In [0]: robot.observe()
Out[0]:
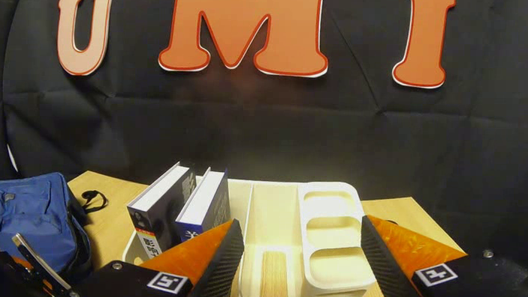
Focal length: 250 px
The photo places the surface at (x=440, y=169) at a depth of fifty-four centimetres.
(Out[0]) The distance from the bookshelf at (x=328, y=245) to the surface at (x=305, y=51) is thirty-eight centimetres.
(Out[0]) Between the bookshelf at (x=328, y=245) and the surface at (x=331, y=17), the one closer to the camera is the bookshelf at (x=328, y=245).
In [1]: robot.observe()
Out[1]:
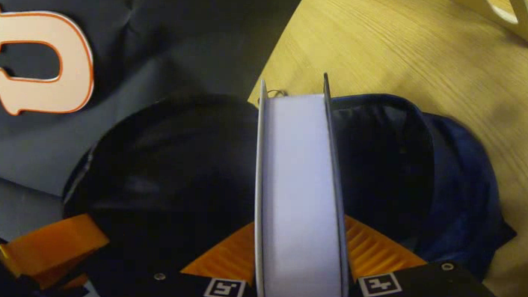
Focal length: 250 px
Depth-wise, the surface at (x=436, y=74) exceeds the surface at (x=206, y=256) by eight centimetres.
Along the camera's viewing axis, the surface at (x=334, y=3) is thirty-one centimetres out.
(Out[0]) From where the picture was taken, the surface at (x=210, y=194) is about thirty centimetres away.
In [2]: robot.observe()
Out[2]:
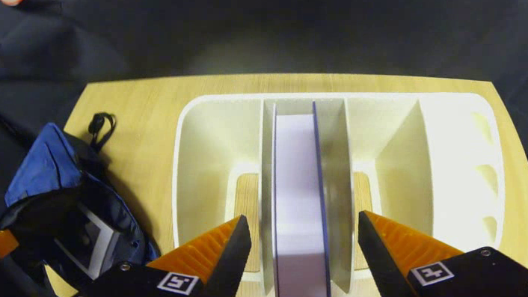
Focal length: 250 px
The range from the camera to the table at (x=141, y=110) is forty-seven centimetres.
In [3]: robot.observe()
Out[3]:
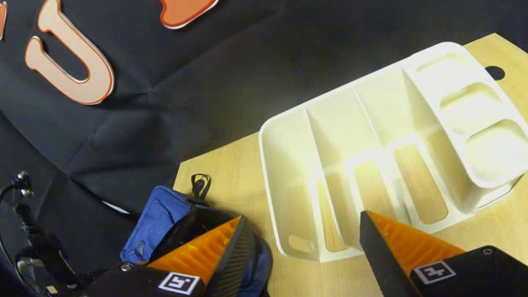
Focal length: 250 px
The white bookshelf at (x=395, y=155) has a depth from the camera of thirty-nine centimetres.
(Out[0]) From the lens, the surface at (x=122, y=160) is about sixty-four centimetres away.
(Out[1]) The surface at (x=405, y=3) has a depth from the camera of nineteen centimetres.
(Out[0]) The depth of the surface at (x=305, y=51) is forty-one centimetres.
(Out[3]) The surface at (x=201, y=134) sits sixty-seven centimetres from the camera.
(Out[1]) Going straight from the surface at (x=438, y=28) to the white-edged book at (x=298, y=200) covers twenty-three centimetres.
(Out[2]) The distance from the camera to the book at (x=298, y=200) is thirteen centimetres.
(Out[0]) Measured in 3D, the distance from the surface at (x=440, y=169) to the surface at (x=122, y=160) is ninety-three centimetres.
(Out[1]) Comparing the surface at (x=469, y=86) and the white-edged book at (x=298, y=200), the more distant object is the surface at (x=469, y=86).
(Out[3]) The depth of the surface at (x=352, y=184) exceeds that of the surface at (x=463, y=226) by seventeen centimetres.
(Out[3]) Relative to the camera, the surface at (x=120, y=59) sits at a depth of forty centimetres.
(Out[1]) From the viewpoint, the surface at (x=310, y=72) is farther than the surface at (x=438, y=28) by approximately twenty-two centimetres.
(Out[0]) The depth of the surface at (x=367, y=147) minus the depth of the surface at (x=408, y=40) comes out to thirteen centimetres.
